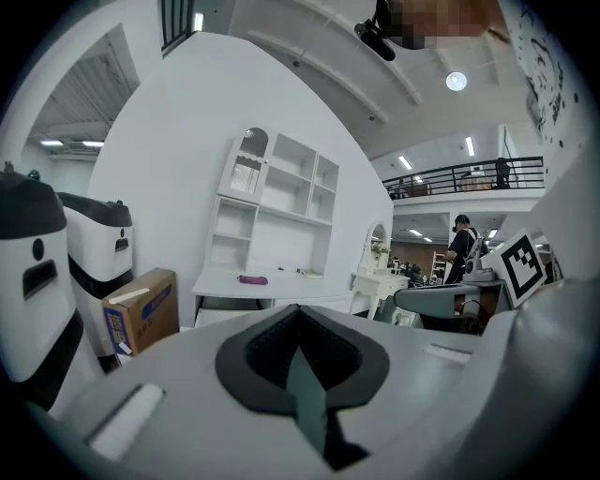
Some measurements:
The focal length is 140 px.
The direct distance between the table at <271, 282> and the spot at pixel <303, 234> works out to 2 ft.
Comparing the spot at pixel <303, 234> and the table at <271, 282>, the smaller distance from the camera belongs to the table at <271, 282>.
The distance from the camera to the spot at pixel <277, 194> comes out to 4 ft.
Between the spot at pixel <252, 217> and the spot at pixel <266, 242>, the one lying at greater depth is the spot at pixel <266, 242>.
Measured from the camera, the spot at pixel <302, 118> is 4 ft away.
